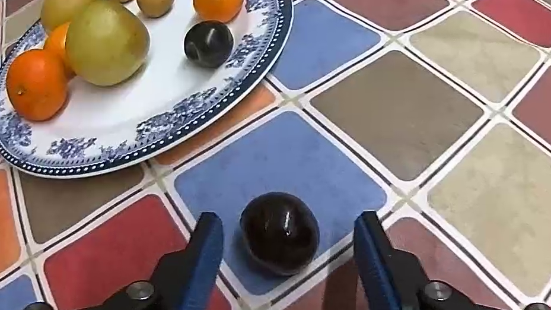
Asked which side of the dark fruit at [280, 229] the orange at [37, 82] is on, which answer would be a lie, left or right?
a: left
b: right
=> b: right
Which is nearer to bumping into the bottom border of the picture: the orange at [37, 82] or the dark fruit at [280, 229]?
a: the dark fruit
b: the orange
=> a: the dark fruit
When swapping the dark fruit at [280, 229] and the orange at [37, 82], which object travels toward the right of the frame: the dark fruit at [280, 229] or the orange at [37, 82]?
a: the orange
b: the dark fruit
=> a: the orange
